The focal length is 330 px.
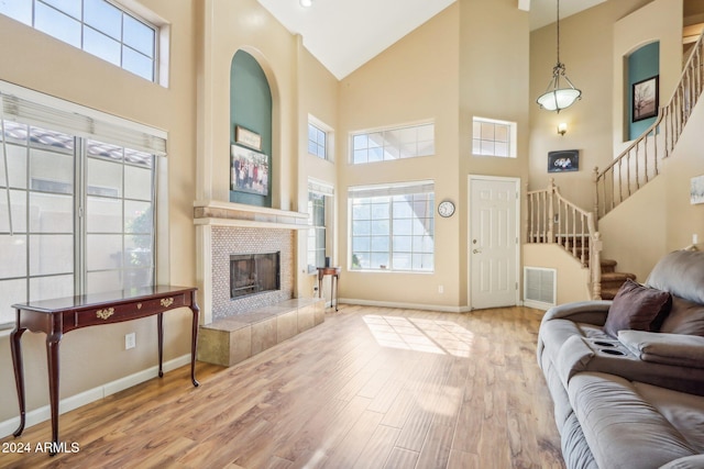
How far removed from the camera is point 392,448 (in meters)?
1.86

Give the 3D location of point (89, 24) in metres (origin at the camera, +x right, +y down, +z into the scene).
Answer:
(-1.95, -1.56, 2.44)

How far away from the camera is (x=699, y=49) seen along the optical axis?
11.4ft

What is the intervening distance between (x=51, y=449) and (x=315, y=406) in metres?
1.50

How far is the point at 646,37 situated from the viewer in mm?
5316

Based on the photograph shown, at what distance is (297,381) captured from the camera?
107 inches

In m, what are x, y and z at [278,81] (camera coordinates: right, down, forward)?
(-0.96, -2.01, 4.32)

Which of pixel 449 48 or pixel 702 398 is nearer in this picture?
pixel 702 398

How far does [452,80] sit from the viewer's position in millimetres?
5191

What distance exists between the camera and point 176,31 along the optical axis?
9.75 feet

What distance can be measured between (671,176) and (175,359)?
577 cm

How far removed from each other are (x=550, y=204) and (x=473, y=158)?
4.58ft

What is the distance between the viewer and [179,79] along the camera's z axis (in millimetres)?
3020

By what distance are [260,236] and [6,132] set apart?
2338 millimetres

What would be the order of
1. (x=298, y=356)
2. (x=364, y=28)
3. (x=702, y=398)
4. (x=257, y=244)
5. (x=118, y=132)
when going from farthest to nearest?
(x=364, y=28) > (x=257, y=244) > (x=298, y=356) > (x=118, y=132) > (x=702, y=398)

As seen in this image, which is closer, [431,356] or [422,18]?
[431,356]

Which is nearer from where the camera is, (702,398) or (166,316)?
(702,398)

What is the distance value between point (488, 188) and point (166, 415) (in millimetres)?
5097

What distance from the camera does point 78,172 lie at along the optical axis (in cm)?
240

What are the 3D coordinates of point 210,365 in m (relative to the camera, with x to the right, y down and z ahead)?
(-1.32, 1.22, 3.06)

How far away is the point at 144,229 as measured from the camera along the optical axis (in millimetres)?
2863

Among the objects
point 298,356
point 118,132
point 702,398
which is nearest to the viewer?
point 702,398

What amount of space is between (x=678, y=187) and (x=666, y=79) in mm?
2535
